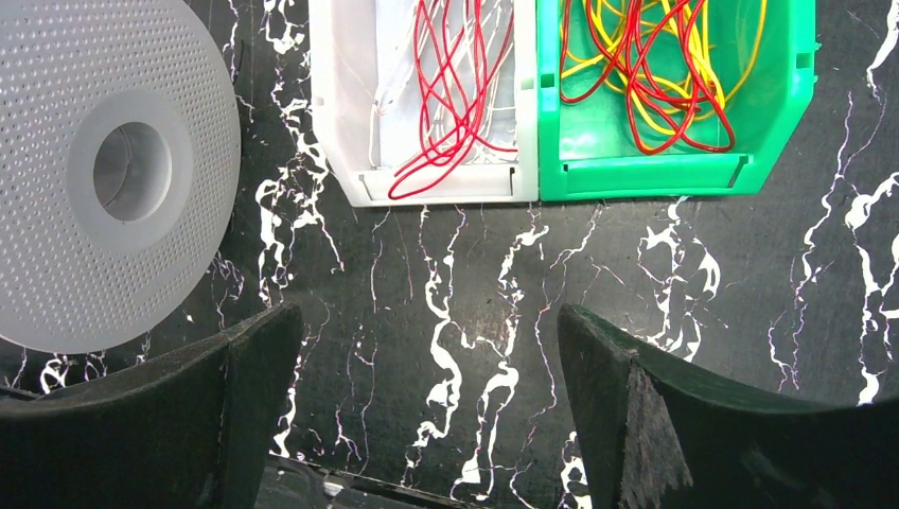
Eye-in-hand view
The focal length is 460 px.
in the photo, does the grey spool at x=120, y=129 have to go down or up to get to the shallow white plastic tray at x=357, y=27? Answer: Up
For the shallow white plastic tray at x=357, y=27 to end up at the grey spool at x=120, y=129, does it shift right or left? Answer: Left
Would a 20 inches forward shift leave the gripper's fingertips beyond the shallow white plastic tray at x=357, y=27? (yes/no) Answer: Yes
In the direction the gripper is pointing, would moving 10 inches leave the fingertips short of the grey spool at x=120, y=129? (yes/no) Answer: No
